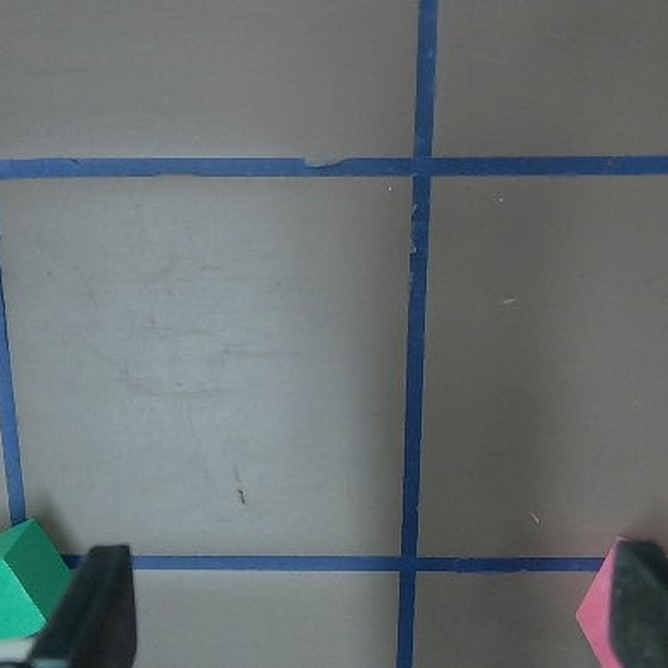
forward gap from the jaw tips along the approach axis to the green cube @ x=4, y=588: 25.1 centimetres.
alignment offset from the gripper's centerline to the green cube @ x=4, y=588: Left: 18.8 centimetres; down: 14.0 centimetres.
